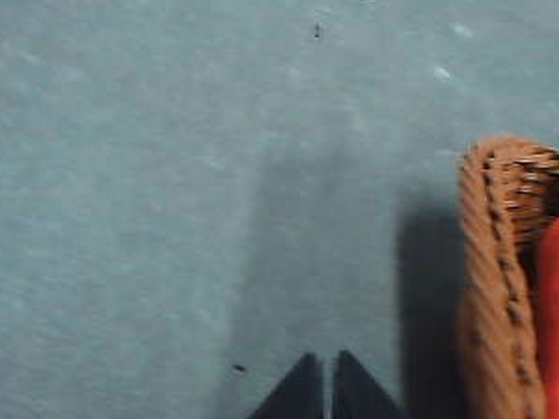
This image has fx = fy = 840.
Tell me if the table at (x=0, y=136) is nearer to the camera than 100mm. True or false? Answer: false
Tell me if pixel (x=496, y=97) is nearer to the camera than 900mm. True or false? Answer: true
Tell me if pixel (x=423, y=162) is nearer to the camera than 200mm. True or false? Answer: false
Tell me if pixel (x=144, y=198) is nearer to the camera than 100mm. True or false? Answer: false
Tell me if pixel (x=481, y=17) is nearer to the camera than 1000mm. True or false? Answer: true
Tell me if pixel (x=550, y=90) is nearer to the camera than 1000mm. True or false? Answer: true
